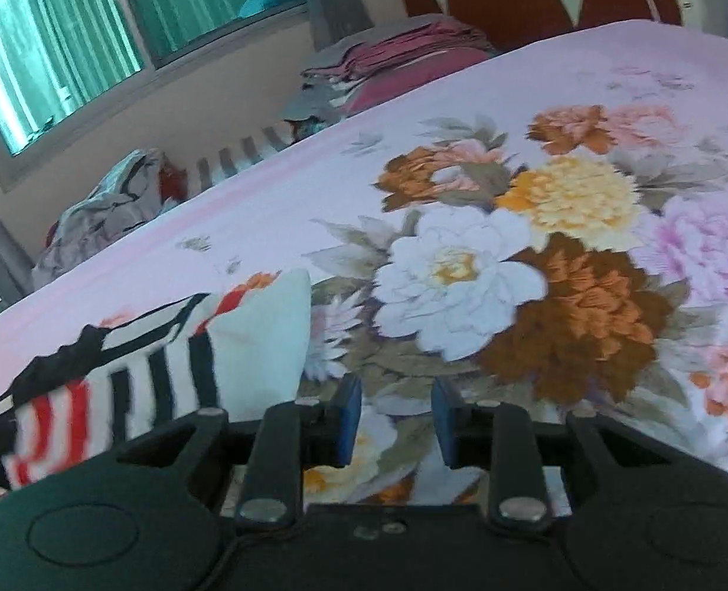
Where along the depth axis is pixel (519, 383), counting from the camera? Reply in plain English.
About 21.7 cm.
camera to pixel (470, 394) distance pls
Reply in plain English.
Roughly 22.3 cm from the viewpoint.
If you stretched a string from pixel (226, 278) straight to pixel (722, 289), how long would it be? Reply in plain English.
Roughly 39.1 cm in a straight line.
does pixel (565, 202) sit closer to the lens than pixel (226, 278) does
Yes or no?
Yes.
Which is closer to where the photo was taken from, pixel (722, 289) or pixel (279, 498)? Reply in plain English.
pixel (279, 498)
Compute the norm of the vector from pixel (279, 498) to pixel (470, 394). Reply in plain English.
Roughly 17.8 cm.
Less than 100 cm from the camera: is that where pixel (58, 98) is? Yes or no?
No.
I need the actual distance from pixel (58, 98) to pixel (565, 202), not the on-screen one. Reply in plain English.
About 347.1 cm apart.
